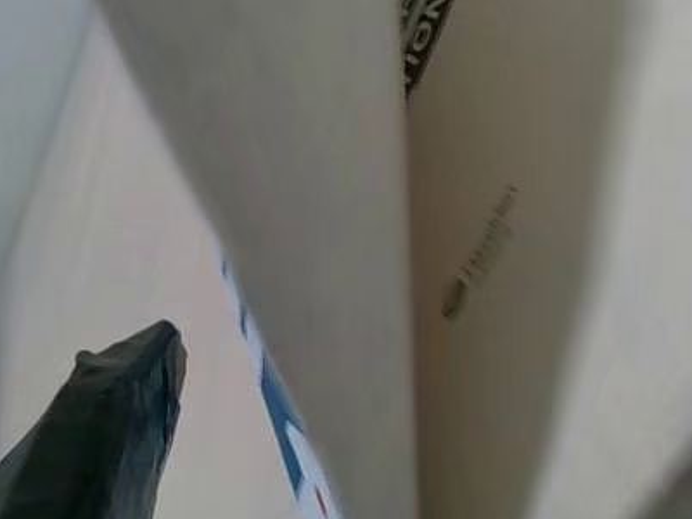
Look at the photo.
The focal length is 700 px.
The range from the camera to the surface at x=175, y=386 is 0.094 meters.
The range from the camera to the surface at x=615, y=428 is 0.073 meters.
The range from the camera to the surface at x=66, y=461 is 0.069 meters.
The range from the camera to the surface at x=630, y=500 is 0.072 meters.
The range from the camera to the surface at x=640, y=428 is 0.072 meters.
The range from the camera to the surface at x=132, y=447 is 0.077 meters.
